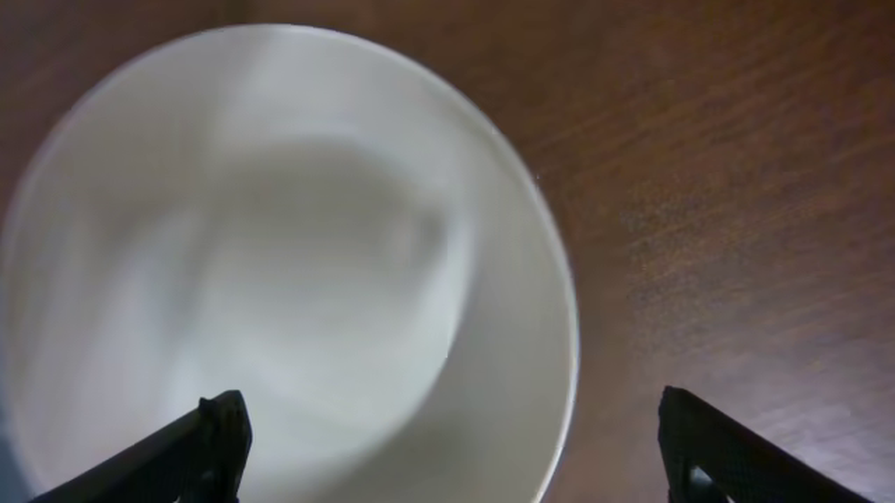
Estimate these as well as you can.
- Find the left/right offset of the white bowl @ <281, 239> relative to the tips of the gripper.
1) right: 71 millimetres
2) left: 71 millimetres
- 2
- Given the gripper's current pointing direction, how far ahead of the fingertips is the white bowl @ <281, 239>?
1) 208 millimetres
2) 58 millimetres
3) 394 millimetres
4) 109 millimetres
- 4
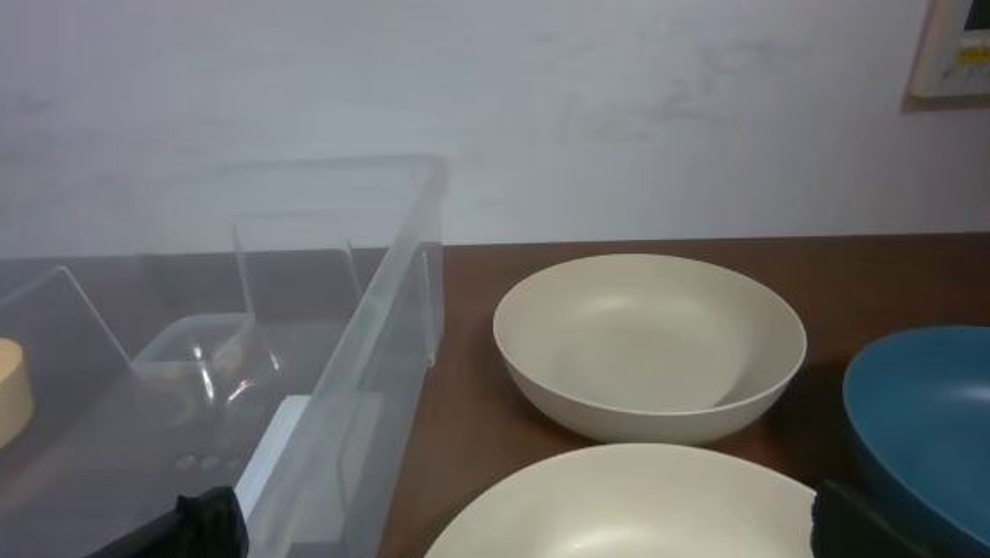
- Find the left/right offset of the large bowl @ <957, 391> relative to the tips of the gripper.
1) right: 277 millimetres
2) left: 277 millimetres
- 1
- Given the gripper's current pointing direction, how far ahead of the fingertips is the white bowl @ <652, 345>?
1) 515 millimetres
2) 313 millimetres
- 2
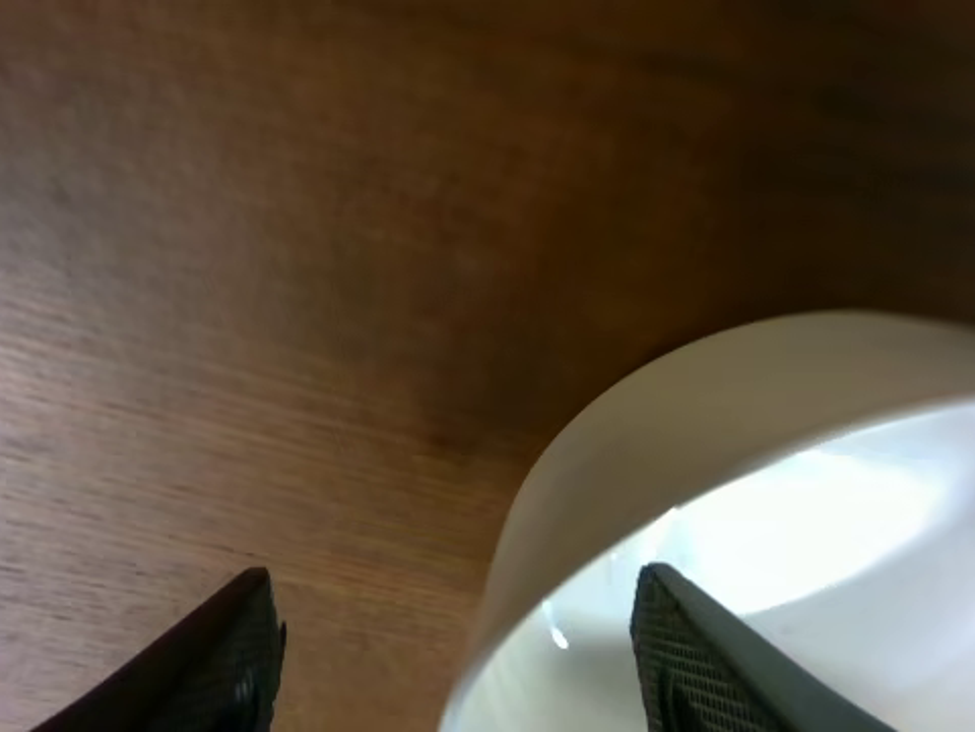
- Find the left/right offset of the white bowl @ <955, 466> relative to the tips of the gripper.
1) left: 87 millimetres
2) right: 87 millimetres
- 2
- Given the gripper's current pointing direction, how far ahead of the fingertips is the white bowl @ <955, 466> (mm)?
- 24 millimetres.
